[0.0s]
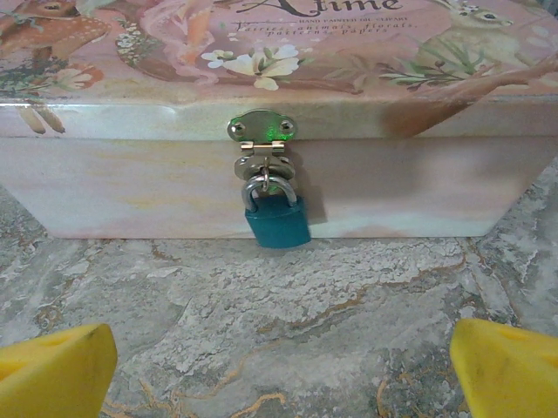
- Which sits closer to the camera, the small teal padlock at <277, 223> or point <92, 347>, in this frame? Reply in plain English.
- It looks like point <92, 347> is nearer.
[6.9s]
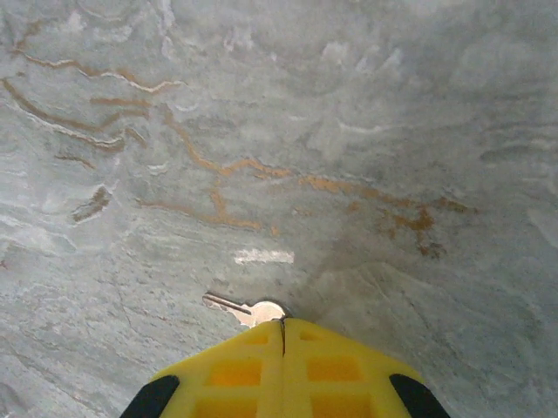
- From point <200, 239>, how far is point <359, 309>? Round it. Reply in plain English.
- About 5 centimeters, straight-line.
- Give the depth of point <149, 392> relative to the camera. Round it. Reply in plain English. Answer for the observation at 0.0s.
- Estimated at 13 centimeters.
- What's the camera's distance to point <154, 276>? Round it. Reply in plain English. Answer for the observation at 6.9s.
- Its depth is about 11 centimeters.
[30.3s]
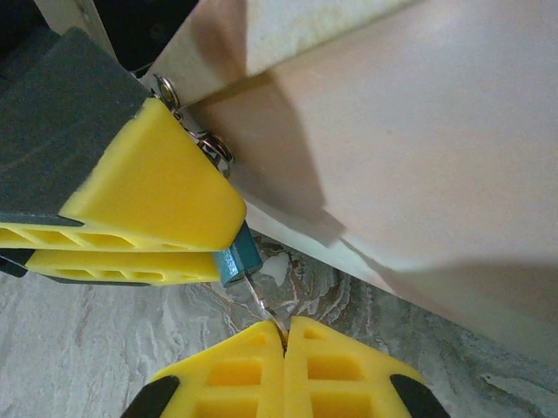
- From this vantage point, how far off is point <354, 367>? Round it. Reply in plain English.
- Around 7 centimeters.
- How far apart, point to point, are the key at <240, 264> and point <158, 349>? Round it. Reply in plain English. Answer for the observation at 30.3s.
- Roughly 14 centimeters.
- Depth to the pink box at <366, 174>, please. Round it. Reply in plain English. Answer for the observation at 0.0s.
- Somewhere near 14 centimeters.
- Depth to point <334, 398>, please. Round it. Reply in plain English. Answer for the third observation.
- About 6 centimeters from the camera.
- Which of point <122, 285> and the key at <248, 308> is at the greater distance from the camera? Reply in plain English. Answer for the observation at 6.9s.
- Point <122, 285> is more distant.
